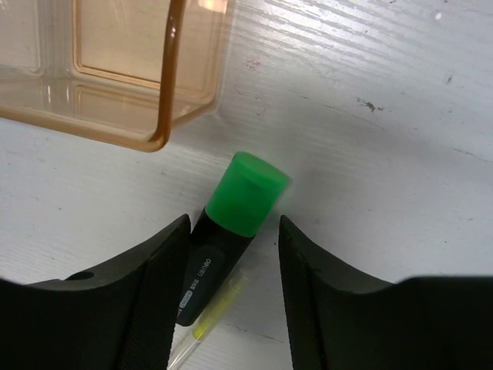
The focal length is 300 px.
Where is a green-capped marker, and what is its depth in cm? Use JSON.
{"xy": [252, 184], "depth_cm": 13.1}
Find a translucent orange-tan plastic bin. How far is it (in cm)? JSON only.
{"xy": [110, 71], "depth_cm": 13.6}
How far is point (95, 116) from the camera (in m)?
0.14
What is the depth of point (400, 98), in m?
0.12
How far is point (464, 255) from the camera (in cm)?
14.2
